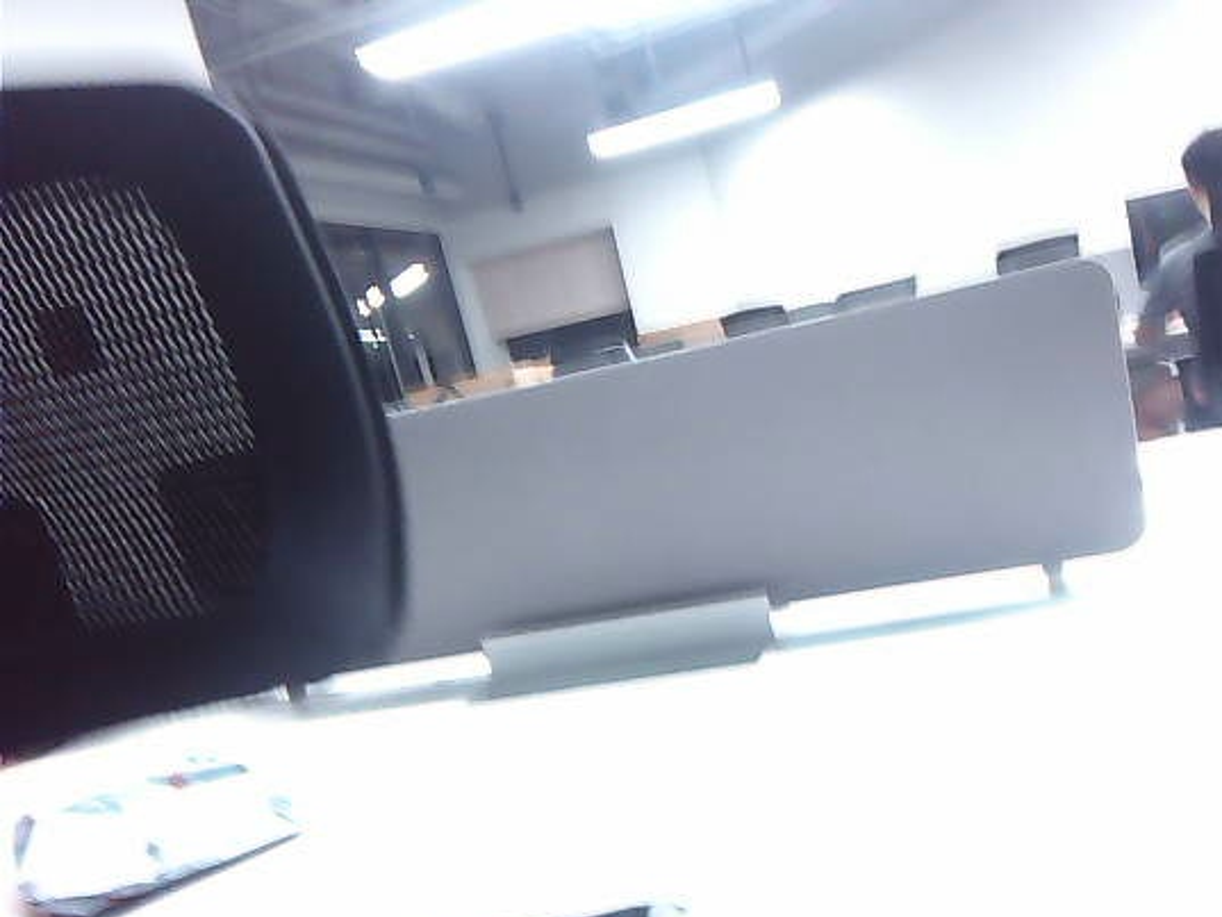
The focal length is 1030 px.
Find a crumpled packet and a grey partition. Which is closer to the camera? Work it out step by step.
Crumpled packet: pixel (137, 831), depth ~ 93.8 cm
Grey partition: pixel (774, 492), depth ~ 118.6 cm
Depths: 93.8 < 118.6
Closer: crumpled packet
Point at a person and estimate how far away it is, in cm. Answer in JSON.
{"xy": [1220, 230], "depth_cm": 325.6}
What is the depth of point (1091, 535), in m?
1.14
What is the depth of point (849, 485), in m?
1.17
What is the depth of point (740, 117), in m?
6.16
